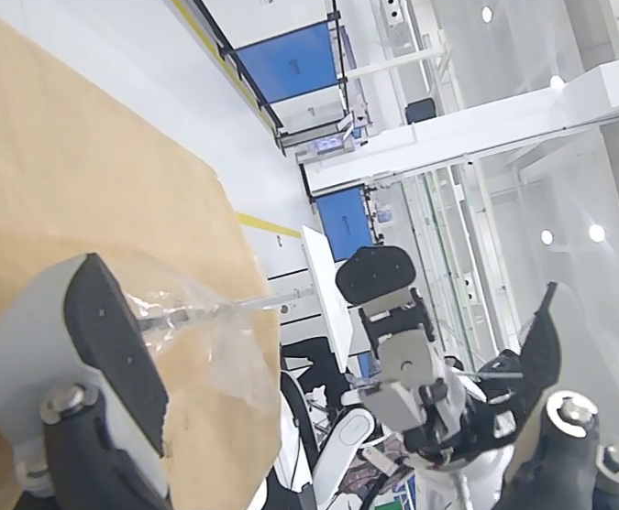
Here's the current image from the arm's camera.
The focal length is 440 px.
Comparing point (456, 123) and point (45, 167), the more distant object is point (456, 123).
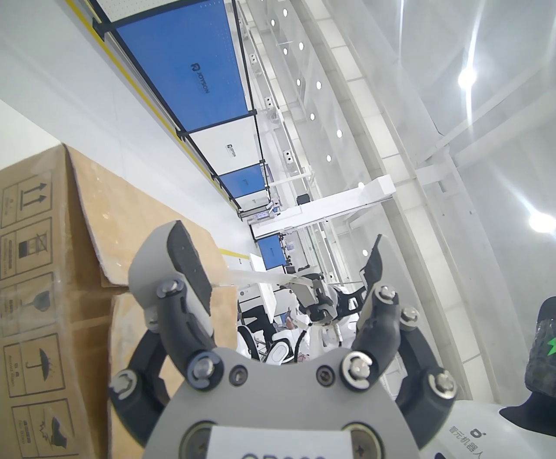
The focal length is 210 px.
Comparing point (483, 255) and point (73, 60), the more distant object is point (483, 255).
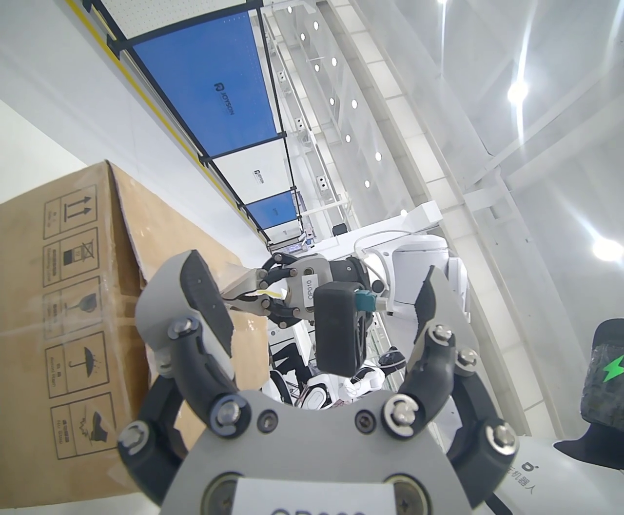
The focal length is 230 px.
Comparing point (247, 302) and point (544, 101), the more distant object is point (544, 101).
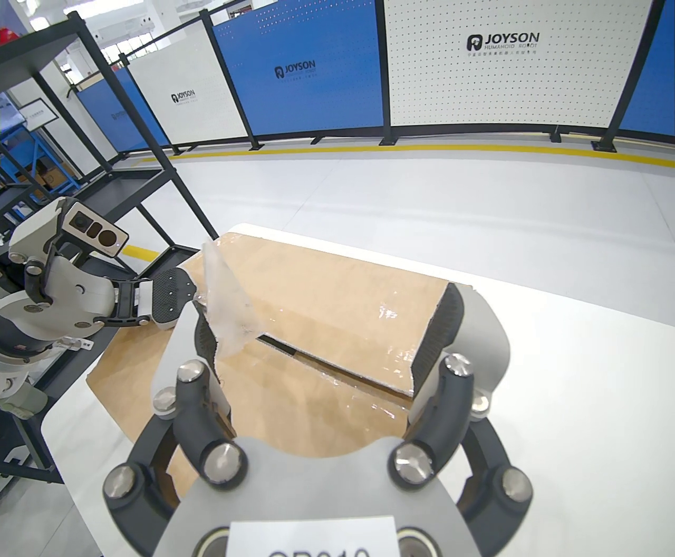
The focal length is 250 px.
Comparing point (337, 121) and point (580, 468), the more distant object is point (337, 121).
